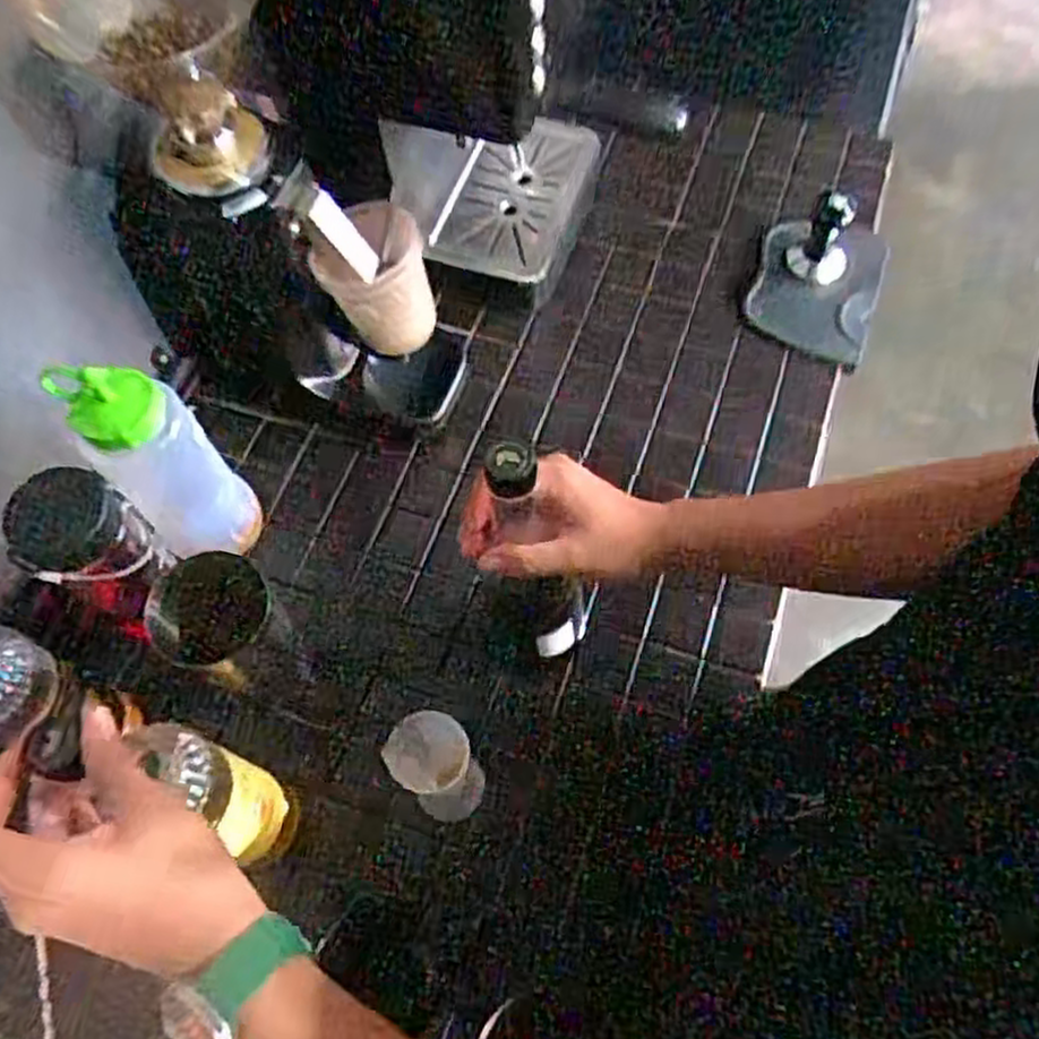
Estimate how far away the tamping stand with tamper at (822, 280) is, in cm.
84.2
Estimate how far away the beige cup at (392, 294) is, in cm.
68.3
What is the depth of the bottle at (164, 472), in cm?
65.9
